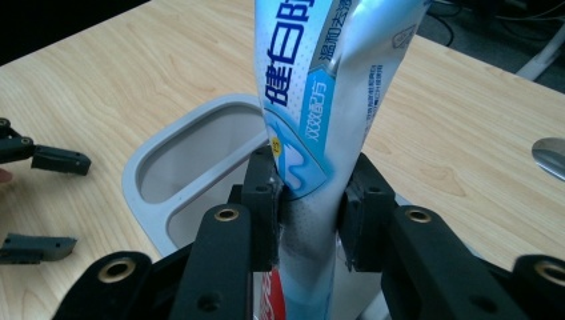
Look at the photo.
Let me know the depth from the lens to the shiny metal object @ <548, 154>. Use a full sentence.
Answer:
The distance between the lens and the shiny metal object @ <548, 154> is 256 mm.
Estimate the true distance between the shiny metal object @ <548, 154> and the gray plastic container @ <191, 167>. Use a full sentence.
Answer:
Between the shiny metal object @ <548, 154> and the gray plastic container @ <191, 167>, the distance is 304 mm.
